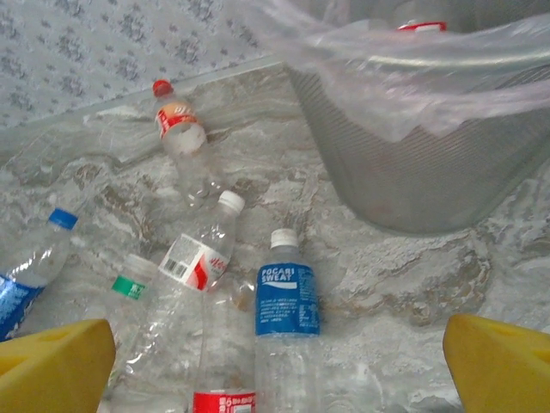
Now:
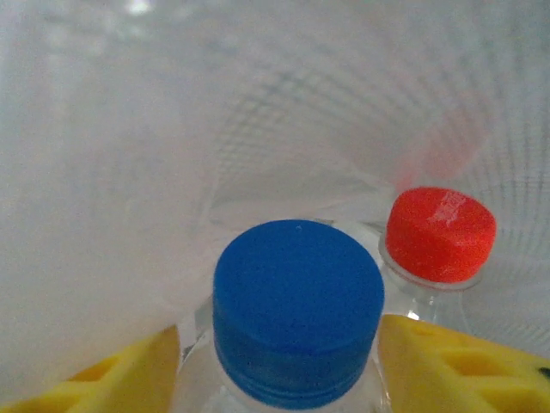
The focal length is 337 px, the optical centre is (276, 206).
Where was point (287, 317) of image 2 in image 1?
moved
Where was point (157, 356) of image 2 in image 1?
on the gripper
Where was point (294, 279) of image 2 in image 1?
moved
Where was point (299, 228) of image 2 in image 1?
moved
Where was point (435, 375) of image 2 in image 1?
on the gripper
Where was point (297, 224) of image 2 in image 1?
moved
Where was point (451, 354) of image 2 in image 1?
on the gripper
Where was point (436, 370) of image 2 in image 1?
on the gripper
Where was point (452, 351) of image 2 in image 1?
on the gripper
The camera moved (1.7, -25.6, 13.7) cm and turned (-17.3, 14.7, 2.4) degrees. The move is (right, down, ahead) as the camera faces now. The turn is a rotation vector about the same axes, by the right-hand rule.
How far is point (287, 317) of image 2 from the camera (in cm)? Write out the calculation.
In image 1: it moved, so can't triangulate
Depth: about 6.9 cm
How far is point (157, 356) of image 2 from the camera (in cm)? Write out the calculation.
In image 1: it moves with the camera, so can't triangulate
Depth: about 7.9 cm
